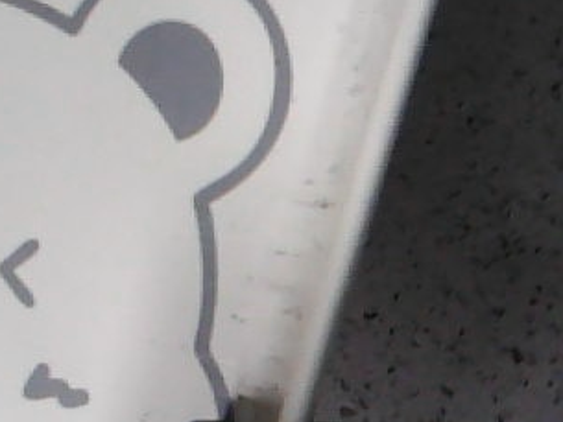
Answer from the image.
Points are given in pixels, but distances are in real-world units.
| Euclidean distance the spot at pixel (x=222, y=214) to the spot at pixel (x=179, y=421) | 3.1 centimetres |
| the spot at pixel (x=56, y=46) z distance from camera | 14.1 centimetres |
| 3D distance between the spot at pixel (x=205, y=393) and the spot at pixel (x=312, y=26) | 5.5 centimetres |
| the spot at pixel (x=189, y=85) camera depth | 13.4 centimetres |
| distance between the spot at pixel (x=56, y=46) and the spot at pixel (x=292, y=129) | 4.0 centimetres |
